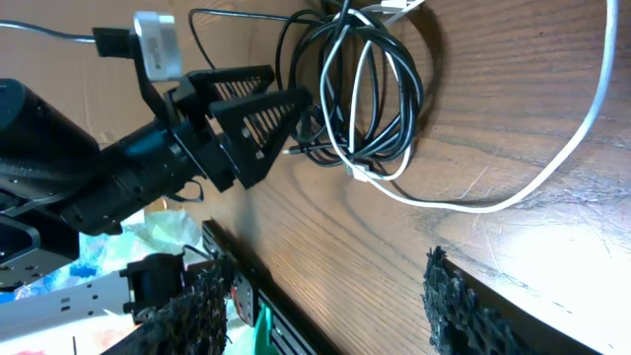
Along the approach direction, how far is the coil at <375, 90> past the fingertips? roughly 0.171 metres
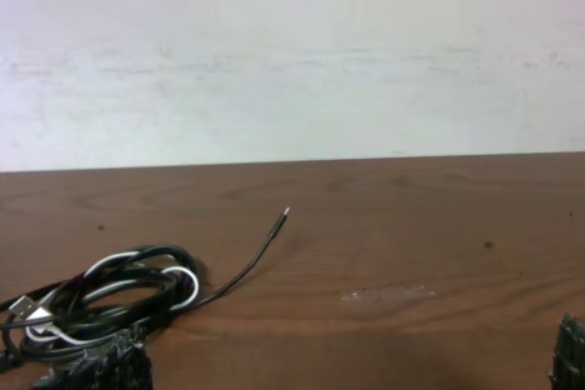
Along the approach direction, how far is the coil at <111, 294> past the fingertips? roughly 0.229 metres
